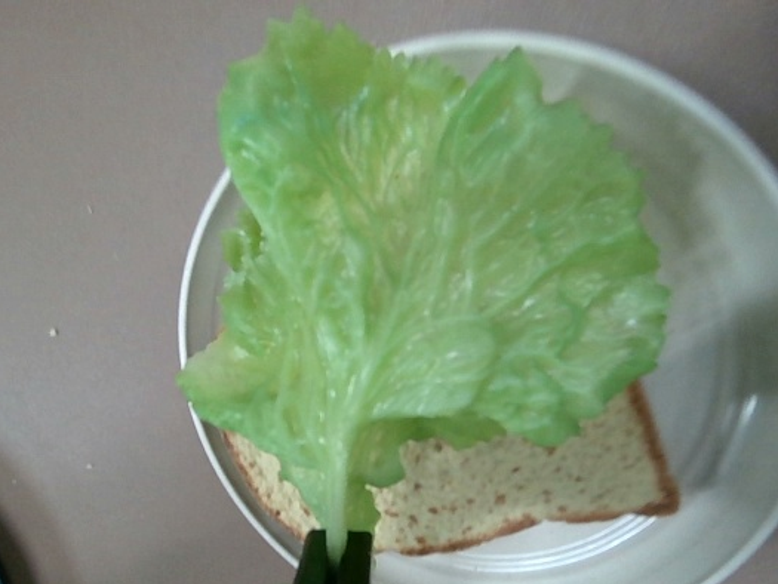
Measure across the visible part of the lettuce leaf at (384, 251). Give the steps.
Actual size ≈ 10.5 cm
Opposite edges: (225, 83), (563, 440)
Apparent size = √((563 − 225)² + (440 − 83)²) = 492 px
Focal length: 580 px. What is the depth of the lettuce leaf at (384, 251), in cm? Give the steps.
Depth = focal length × actual size / apparent size = 580 × 10.5 / 492 = 12.4 cm
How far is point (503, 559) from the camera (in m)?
0.208
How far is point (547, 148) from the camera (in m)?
0.113
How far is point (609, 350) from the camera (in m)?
0.128
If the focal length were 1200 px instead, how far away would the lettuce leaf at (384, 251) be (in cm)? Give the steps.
Depth = focal length × actual size / apparent size = 1200 × 10.5 / 492 = 25.6 cm
